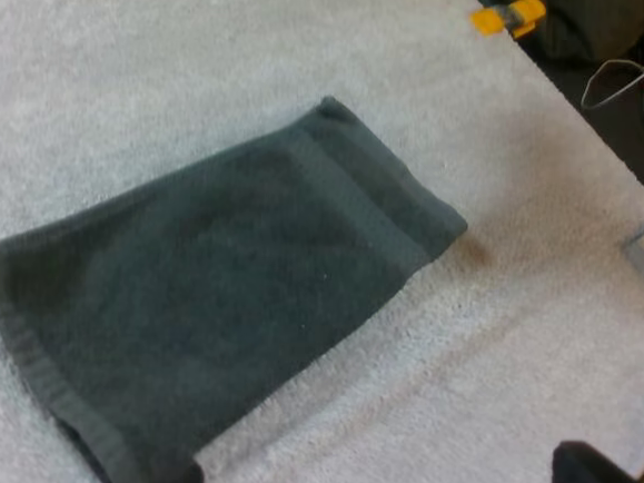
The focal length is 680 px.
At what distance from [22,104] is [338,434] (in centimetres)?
25.3

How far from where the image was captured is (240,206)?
1.373ft

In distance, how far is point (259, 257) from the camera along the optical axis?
0.409 metres

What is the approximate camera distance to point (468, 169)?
506mm

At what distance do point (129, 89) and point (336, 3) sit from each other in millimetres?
201

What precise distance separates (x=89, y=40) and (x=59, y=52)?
2.2 cm

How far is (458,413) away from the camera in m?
0.395

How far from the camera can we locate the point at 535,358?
0.438m

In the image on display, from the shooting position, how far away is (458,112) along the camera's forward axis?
1.754 feet

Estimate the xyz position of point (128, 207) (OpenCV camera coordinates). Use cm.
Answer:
(-10.9, -1.9, 39.0)

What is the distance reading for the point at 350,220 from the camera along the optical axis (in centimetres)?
43.1

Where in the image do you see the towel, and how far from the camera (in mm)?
[221,302], 385 mm

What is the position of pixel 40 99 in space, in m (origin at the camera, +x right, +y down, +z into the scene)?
(-0.159, -0.081, 0.395)

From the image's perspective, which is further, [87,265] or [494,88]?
[494,88]

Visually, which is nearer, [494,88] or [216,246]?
[216,246]

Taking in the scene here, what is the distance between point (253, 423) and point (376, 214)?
0.162m

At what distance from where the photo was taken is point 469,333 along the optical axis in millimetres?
429

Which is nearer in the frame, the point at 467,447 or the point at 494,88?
the point at 467,447
